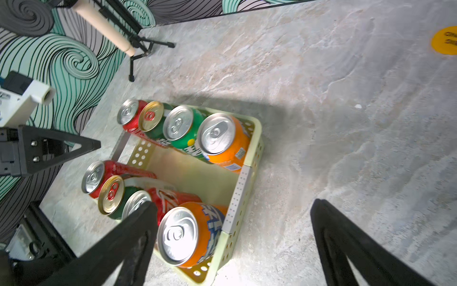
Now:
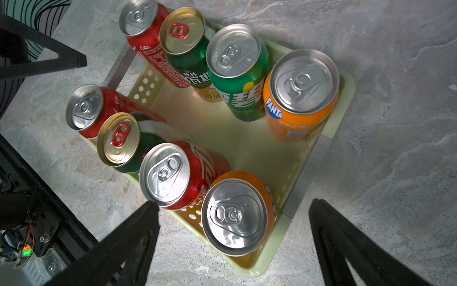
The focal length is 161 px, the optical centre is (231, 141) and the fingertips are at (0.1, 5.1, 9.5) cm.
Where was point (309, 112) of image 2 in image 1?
[221, 151]
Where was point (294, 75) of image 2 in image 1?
[210, 130]
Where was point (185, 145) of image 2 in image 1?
[151, 190]
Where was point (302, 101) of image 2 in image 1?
[217, 145]
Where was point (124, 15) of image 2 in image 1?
[119, 113]
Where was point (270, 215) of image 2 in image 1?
[203, 232]
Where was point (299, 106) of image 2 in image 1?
[216, 149]
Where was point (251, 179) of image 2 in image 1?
[192, 206]
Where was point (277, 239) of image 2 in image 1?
[224, 256]
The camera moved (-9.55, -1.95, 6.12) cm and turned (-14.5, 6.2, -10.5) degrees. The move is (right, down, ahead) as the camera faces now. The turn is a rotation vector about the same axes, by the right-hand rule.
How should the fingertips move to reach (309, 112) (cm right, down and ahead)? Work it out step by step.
Match in image 1: (221, 151)
Lens distortion: small
With the camera's turn undone = (221, 151) rotated by (14.5, -6.2, 10.5) degrees = (205, 106)
Disparity in x = 205 − 309 = -104 px
Pixels from centre = 205 − 231 = -26 px
Depth = (focal length × move right − pixels from centre × move ahead) / disparity = (161 × (-9.55) − (-26) × 6.12) / (-104) = (-1537.55 − (-159.12)) / (-104) = -1378.43 / (-104) = 13.3 cm
Right of the camera ≈ 6.4 cm
Down from the camera ≈ -2.2 cm
Offset = (right, down, depth) − fingertips = (6.4, -2.2, 13.3) − (0.1, 5.1, 9.5) = (6.3, -7.3, 3.8) cm
Between the fingers? no
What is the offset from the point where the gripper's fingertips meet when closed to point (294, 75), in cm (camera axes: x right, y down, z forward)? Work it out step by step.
Match in image 1: (210, 130)
Lens distortion: small
With the camera's turn undone = (210, 130) rotated by (14.5, -6.2, 10.5) degrees = (197, 81)
Disparity in x = 197 − 294 = -97 px
Pixels from centre = 197 − 231 = -34 px
Depth = (focal length × move right − pixels from centre × move ahead) / disparity = (161 × (-9.55) − (-34) × 6.12) / (-97) = (-1537.55 − (-208.08)) / (-97) = -1329.47 / (-97) = 13.7 cm
Right of the camera ≈ 5.3 cm
Down from the camera ≈ -5.2 cm
Offset = (right, down, depth) − fingertips = (5.3, -5.2, 13.7) − (0.1, 5.1, 9.5) = (5.2, -10.3, 4.2) cm
Between the fingers? no
